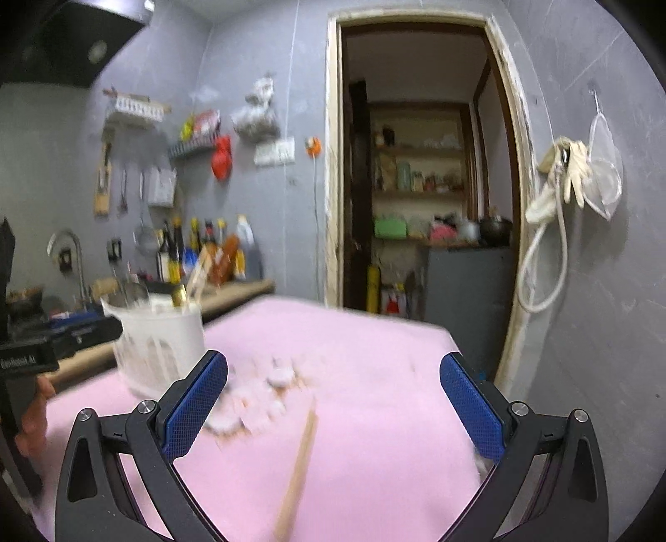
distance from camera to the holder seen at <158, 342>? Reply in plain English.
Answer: It's roughly 224 mm from the lens.
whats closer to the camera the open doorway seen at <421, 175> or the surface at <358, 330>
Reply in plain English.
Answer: Pretty sure it's the surface at <358, 330>.
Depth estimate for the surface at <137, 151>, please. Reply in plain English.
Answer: Approximately 759 mm.
